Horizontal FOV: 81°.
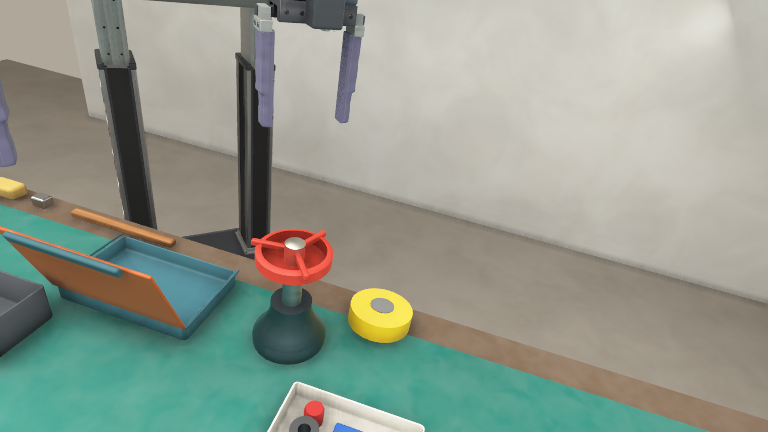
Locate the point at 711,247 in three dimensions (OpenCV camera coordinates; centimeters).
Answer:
(160.6, 15.5, 222.3)

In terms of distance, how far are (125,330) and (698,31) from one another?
220.1 cm

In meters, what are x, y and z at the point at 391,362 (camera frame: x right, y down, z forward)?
(0.011, 0.223, 0.691)

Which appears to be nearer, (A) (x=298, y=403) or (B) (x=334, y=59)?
(A) (x=298, y=403)

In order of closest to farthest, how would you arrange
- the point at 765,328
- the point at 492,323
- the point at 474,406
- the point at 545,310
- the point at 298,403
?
the point at 298,403 → the point at 474,406 → the point at 492,323 → the point at 545,310 → the point at 765,328

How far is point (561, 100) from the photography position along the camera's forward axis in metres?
2.08

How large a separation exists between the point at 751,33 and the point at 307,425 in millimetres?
2188

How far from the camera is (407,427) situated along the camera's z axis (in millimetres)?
584

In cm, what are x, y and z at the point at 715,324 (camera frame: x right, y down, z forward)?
(152.0, 49.7, 207.8)

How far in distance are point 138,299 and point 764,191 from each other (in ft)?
8.21

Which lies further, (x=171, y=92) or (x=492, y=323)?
(x=171, y=92)

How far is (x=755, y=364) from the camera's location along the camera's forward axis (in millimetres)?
1894

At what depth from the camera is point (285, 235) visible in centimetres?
64.8

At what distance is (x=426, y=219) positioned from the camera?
2454 mm

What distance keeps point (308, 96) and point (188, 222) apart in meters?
0.89

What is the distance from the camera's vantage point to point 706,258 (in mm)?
2257

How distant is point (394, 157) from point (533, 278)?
941 millimetres

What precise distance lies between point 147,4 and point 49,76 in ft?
4.92

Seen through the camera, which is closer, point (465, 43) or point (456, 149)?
point (465, 43)

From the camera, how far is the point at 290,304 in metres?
0.65

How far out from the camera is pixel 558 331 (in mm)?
1875

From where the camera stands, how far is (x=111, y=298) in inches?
25.08

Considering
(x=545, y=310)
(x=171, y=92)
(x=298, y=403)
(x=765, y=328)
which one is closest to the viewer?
(x=298, y=403)
